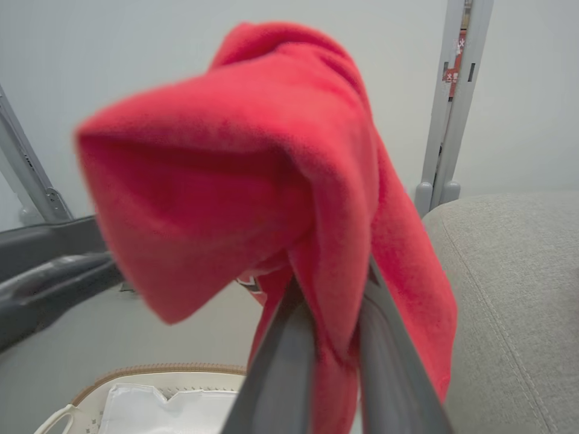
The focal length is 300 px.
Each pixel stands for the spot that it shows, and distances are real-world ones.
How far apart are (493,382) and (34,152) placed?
1.007m

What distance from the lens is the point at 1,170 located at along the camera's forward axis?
2.187 feet

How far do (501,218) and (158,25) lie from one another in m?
0.680

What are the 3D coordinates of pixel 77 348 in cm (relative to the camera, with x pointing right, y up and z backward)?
(-46.0, -28.6, -68.4)

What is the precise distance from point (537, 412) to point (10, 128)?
1040 mm

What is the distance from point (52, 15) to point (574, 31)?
39.47 inches

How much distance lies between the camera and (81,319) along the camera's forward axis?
2.469 feet

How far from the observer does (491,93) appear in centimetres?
55.9

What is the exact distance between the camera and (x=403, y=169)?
2.230 ft

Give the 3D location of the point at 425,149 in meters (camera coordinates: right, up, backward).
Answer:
(0.313, 0.155, -0.646)

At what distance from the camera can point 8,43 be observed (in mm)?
633

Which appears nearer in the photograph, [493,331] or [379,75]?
[493,331]

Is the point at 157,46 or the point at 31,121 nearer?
the point at 157,46

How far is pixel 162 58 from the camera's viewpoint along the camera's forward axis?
24.20 inches

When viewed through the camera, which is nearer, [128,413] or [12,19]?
[128,413]

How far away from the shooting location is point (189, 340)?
0.666m

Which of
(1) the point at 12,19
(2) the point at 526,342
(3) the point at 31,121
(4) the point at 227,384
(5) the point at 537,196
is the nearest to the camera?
(2) the point at 526,342

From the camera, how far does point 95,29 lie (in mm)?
599

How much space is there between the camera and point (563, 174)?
0.621 metres

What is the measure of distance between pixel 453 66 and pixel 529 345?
0.541 meters

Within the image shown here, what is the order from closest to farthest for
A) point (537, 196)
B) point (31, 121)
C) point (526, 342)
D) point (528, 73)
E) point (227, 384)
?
point (526, 342) < point (537, 196) < point (227, 384) < point (528, 73) < point (31, 121)

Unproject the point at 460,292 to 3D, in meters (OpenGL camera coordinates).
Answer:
(0.191, -0.084, -0.309)

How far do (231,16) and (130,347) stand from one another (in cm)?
70.5
